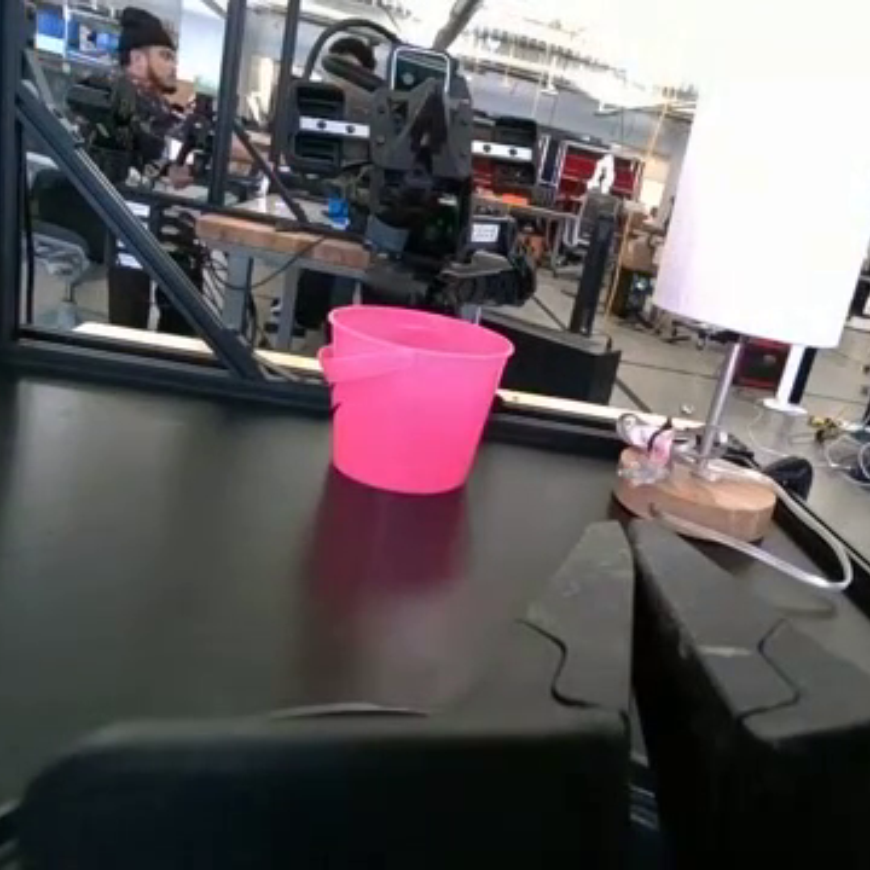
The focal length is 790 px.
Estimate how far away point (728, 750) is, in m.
0.06
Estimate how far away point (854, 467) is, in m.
3.88
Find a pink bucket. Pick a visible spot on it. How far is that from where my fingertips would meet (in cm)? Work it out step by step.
Where the fingertips would meet: pixel (613, 564), depth: about 10.9 cm
Pink bucket: pixel (409, 361), depth: about 55.0 cm
Ahead = object depth - fingertip depth = 55.0 - 10.9 = 44.1 cm
Right of the fingertips: about -10.0 cm
Down from the fingertips: about -6.7 cm
Distance = sqrt(ahead^2 + right^2 + down^2) = sqrt(44.1^2 + (-10.0)^2 + (-6.7)^2) = 45.7 cm
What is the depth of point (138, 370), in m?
0.70
